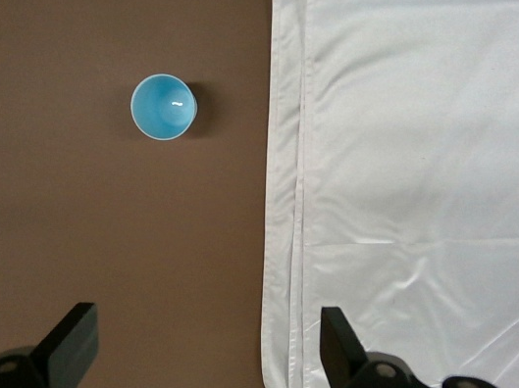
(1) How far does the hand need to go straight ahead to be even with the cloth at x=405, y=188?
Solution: 36.4 centimetres
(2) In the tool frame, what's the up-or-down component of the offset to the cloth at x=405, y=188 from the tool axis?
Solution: Up 1.9 centimetres
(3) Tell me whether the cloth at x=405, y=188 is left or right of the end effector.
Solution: Right
